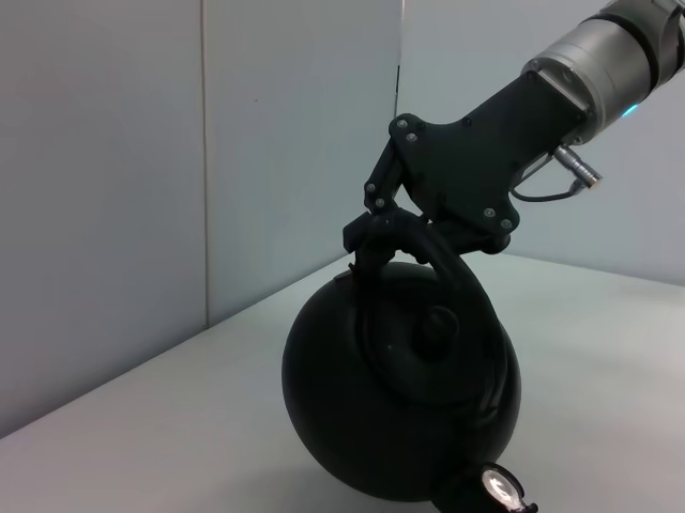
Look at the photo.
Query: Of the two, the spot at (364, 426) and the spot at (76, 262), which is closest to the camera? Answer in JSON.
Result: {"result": "spot at (364, 426)"}
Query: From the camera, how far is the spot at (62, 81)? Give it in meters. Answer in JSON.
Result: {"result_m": 0.438}
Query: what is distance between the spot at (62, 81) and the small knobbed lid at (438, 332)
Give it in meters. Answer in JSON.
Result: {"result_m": 0.306}
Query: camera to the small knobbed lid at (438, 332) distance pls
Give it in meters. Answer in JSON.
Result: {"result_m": 0.306}
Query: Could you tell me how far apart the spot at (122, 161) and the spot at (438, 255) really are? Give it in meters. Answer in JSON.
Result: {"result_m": 0.291}
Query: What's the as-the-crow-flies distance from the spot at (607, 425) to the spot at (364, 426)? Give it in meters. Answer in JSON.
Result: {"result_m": 0.268}
